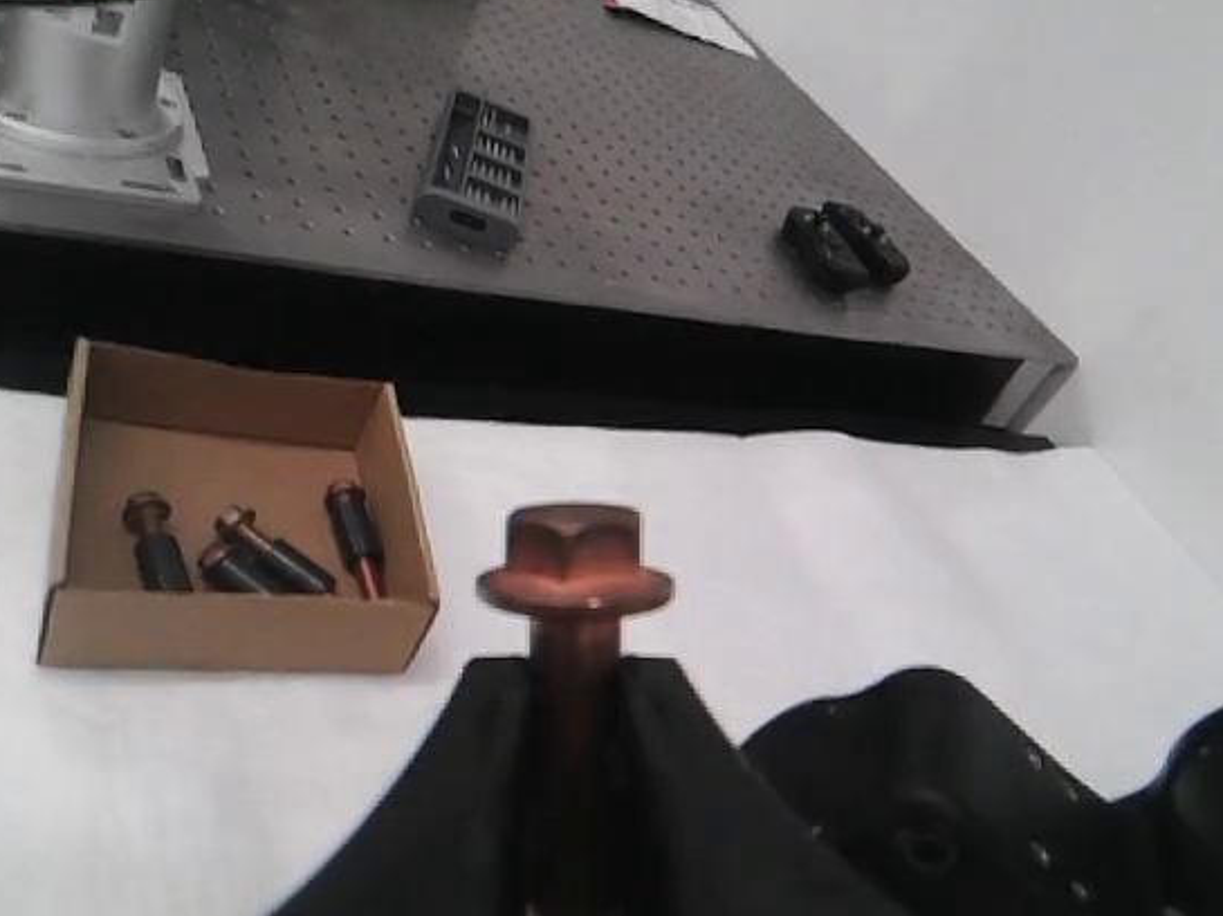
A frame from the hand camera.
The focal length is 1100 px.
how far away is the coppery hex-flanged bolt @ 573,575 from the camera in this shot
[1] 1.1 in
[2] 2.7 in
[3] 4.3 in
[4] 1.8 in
[3]
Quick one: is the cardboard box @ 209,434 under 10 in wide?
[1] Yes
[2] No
[1]
